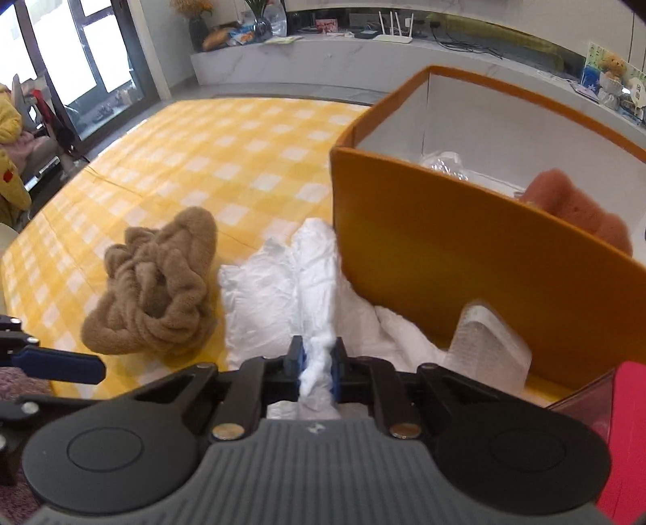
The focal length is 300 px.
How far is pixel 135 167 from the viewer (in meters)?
0.412

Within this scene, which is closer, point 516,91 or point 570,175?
point 516,91

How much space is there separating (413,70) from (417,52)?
0.109 metres

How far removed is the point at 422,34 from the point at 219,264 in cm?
173.2

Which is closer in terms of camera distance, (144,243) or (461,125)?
(144,243)

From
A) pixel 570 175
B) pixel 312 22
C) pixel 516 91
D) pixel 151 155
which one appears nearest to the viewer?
pixel 516 91

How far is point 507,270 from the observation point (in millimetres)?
124

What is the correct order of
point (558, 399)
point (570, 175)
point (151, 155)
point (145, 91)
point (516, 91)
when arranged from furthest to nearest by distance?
point (145, 91), point (151, 155), point (570, 175), point (516, 91), point (558, 399)

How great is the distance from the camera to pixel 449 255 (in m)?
0.140

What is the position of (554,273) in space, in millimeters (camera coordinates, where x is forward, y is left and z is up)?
(108, -107, 0)

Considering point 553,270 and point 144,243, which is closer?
point 553,270

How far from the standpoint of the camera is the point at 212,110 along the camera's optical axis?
0.499 m

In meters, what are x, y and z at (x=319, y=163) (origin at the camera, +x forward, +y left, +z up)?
(0.329, 0.001, 0.125)

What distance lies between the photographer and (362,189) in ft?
0.440

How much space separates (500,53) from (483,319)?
1.760 metres

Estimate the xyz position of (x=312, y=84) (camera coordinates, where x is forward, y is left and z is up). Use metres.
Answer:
(1.603, 0.044, 1.167)

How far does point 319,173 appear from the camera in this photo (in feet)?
1.044

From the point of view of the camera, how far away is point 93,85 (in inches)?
82.72

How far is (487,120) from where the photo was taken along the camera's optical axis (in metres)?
0.239

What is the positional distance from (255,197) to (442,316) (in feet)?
0.729

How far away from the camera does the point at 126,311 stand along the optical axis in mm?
172

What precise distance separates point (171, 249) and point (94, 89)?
365.4cm

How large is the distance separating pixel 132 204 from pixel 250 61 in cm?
190.1
